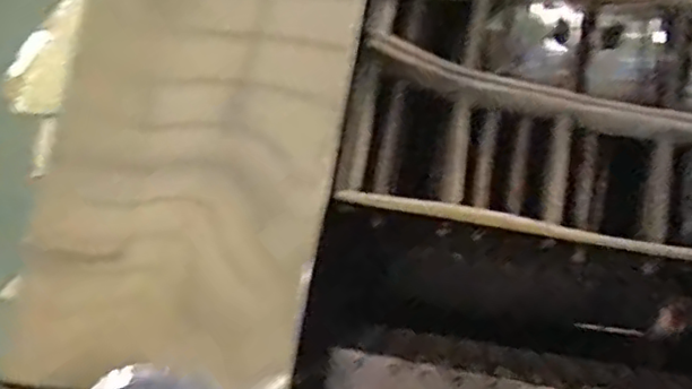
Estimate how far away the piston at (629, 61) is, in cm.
57.9
